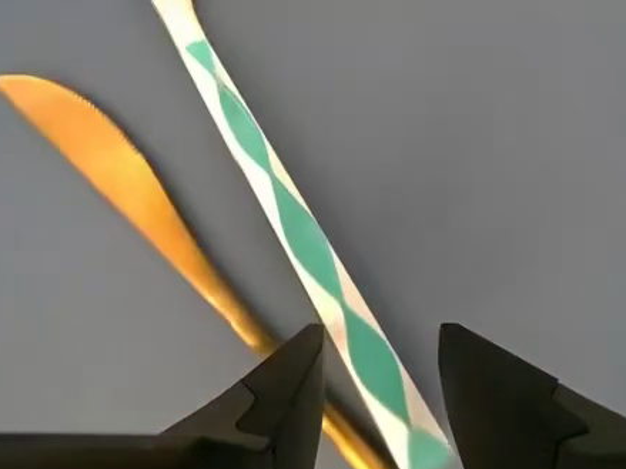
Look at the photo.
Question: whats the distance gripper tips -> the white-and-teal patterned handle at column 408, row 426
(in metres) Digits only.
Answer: 0.021

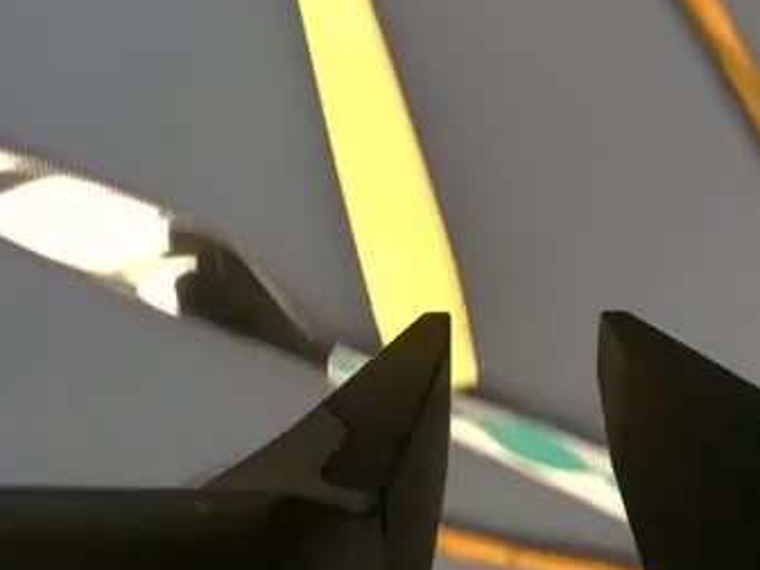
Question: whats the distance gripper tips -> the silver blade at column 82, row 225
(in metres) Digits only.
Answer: 0.102

